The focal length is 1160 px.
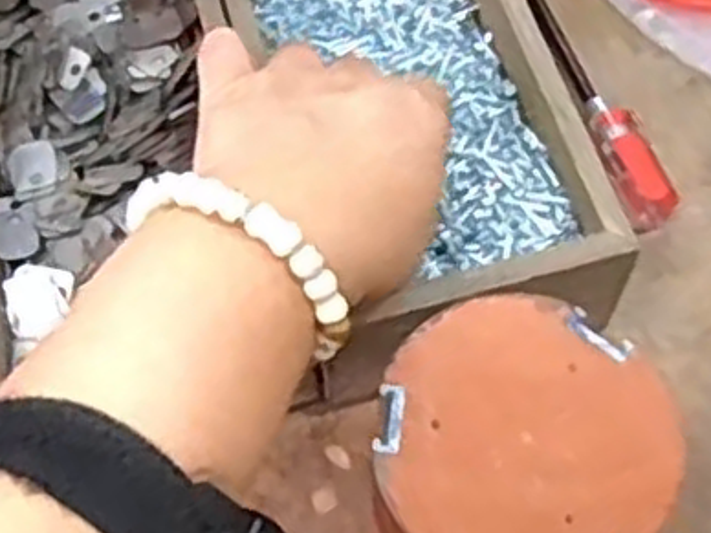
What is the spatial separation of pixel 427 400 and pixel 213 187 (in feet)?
0.276

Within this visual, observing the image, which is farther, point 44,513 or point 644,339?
point 644,339

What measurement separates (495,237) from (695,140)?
127mm

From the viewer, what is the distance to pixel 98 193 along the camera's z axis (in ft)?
1.255

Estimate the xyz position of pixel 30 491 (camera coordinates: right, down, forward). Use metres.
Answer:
(-0.064, 0.044, 0.228)

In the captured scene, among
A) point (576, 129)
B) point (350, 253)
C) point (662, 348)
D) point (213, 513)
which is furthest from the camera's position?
point (662, 348)

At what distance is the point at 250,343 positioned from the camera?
25.7 centimetres

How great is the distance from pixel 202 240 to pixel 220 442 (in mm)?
45

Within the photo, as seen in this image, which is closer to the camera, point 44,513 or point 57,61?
point 44,513

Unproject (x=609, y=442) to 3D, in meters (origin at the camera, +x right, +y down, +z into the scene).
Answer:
(0.064, 0.044, 0.304)

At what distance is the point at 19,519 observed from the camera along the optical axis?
22.5 cm

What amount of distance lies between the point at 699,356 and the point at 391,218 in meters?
0.169

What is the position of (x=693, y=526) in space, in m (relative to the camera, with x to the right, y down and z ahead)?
(0.110, 0.084, 0.393)

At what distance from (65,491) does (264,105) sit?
0.133 meters

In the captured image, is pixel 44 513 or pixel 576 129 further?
pixel 576 129

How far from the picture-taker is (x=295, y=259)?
26.6 centimetres

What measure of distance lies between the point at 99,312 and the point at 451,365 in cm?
10.1

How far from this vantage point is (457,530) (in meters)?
0.295

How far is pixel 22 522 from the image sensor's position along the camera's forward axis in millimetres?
224

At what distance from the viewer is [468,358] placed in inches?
12.32

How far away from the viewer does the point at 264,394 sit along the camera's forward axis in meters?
0.260

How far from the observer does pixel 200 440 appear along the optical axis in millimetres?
247

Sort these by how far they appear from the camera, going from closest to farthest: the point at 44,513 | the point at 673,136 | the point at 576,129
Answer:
the point at 44,513, the point at 576,129, the point at 673,136
